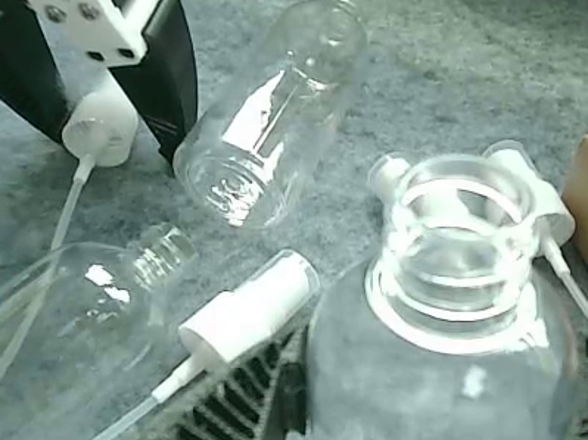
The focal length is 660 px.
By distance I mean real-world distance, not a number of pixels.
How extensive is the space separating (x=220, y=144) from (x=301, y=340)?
10.6cm

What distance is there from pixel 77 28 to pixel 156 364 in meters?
0.098

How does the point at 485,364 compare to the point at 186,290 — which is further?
the point at 186,290

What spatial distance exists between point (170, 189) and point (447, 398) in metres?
0.165

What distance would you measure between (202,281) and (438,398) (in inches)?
5.16

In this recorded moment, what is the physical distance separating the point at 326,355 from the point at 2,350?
13.4cm

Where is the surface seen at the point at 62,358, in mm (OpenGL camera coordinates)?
(-68, -41, -207)

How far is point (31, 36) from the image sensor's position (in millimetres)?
227

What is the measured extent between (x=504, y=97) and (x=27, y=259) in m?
0.191

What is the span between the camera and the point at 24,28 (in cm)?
22.3

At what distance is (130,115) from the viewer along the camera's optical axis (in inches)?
9.78

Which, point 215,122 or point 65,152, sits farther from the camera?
point 65,152

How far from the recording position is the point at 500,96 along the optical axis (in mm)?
273

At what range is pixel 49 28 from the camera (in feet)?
0.996

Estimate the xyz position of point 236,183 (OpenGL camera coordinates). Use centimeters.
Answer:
(-1.9, 1.2, -22.7)

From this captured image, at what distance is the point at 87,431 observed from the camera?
193mm

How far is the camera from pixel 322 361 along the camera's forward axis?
0.374 ft

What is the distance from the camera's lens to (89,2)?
0.607 feet

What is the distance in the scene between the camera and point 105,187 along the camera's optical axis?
248 mm

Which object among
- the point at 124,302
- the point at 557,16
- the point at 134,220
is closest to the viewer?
the point at 124,302

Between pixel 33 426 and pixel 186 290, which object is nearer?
pixel 33 426

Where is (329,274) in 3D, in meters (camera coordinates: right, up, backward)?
(0.012, -0.018, -0.221)

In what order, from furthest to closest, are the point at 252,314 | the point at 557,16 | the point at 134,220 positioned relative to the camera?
the point at 557,16
the point at 134,220
the point at 252,314
